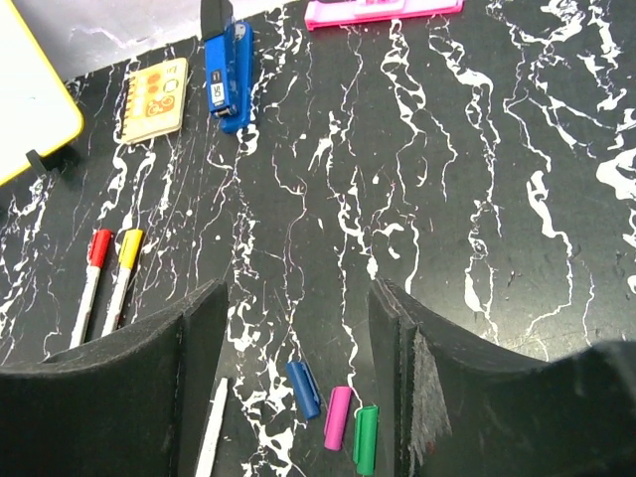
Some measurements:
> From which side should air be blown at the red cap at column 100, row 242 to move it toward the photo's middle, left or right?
left
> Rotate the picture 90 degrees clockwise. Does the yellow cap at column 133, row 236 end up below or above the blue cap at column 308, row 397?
above
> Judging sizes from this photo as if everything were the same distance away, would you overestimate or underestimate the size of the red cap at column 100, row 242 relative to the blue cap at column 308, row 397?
underestimate
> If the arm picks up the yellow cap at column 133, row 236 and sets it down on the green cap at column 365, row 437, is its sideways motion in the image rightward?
yes
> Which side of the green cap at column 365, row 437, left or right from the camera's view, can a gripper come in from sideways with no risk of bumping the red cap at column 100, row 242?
right
